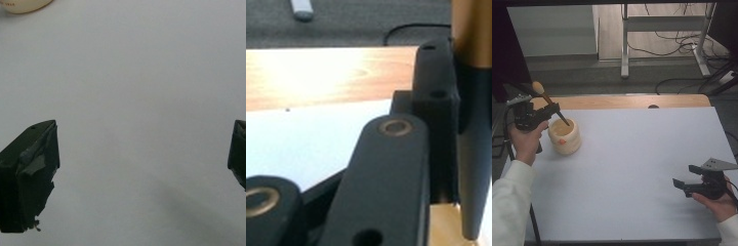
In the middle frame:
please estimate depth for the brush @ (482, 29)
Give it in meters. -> 0.08 meters, roughly.
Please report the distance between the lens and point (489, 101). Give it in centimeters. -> Its depth is about 9 centimeters.
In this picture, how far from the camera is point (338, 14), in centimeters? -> About 158 centimeters.
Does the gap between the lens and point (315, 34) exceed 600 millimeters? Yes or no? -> Yes
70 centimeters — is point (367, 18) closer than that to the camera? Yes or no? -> No
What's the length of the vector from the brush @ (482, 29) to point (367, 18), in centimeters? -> 158 centimeters
